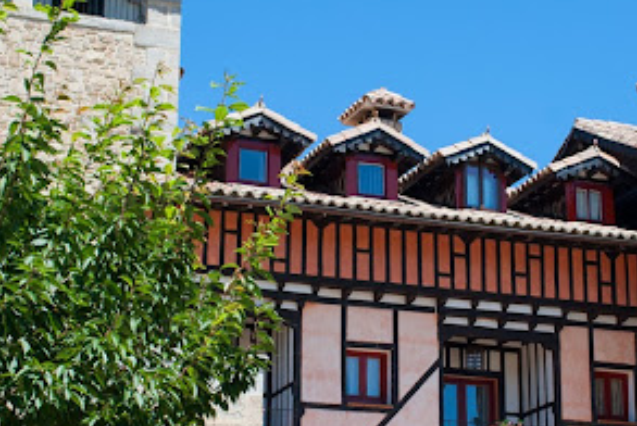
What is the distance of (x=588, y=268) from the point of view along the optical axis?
22.9 m

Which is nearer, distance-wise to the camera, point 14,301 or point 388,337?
point 14,301

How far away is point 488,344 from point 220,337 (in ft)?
44.6

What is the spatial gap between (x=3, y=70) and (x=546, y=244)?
8.35 metres

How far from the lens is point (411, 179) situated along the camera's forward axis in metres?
23.8

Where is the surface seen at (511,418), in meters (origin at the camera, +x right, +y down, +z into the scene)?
(2.91, 3.09, 23.19)

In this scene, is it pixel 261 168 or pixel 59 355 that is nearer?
pixel 59 355

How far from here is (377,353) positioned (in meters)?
21.8

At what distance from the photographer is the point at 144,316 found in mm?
9491

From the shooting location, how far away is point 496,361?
77.1 feet

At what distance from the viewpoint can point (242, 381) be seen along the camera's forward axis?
10.3 metres

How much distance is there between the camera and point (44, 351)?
9002 mm

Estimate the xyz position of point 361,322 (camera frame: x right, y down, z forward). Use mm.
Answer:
(612, 1542, 21764)

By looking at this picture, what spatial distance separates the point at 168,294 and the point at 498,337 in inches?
511

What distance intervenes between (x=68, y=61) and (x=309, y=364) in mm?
5359

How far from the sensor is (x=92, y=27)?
19.3m

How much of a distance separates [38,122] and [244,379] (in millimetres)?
2227

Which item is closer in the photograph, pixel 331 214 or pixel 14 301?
pixel 14 301

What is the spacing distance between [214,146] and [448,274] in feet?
38.8

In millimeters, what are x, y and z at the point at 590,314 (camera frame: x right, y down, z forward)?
(4016, 1495, 22785)

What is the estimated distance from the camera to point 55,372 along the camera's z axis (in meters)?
8.63
